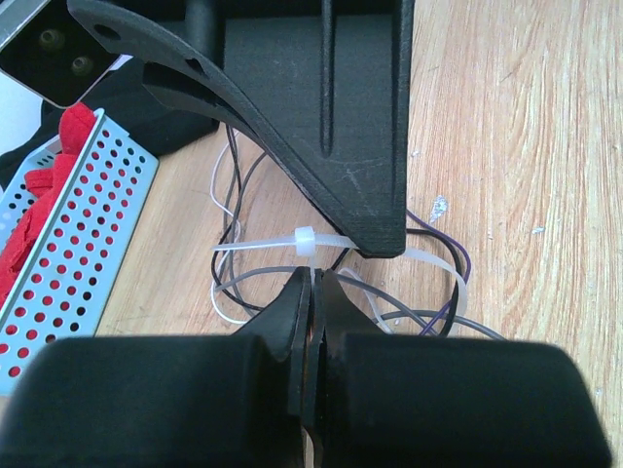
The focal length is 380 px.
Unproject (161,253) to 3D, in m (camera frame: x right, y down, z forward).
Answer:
(-0.146, 0.017, 0.368)

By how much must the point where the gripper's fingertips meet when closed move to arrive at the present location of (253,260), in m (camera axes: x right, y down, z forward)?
(-0.037, 0.001, 0.138)

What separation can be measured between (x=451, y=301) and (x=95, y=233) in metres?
0.346

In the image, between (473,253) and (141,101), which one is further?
(141,101)

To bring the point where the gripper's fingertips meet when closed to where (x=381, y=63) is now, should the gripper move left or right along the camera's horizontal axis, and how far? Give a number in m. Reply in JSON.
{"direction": "right", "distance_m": 0.026}

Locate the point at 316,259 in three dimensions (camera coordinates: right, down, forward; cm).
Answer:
(0.3, 1.6, 25.2)

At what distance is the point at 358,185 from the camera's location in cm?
10.8

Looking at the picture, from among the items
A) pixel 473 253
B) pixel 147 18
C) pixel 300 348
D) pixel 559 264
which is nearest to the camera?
pixel 300 348

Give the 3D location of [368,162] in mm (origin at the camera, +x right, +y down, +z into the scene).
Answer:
(16, -21, 108)

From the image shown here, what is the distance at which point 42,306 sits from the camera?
0.328 m

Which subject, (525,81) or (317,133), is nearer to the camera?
(317,133)

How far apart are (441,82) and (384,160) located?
185 mm

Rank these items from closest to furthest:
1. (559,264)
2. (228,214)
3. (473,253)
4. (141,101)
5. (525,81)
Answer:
(559,264) → (473,253) → (525,81) → (228,214) → (141,101)

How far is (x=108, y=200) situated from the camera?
0.394 m

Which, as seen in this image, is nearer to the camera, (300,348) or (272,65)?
(300,348)

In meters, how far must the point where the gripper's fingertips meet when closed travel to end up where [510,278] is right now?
0.103

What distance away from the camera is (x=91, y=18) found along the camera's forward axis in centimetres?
10.9

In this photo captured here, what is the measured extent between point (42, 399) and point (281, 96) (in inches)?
3.81

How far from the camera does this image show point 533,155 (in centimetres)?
19.7

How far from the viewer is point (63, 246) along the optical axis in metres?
0.350

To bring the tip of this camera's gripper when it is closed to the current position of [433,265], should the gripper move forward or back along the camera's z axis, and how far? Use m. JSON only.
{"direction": "forward", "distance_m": 0.053}

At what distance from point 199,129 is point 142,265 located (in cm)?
15.9

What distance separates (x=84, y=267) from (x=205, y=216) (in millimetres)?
131

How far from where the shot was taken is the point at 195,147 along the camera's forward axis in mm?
426

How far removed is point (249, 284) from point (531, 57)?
233 mm

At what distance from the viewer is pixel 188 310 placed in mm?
304

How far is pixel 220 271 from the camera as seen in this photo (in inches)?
11.83
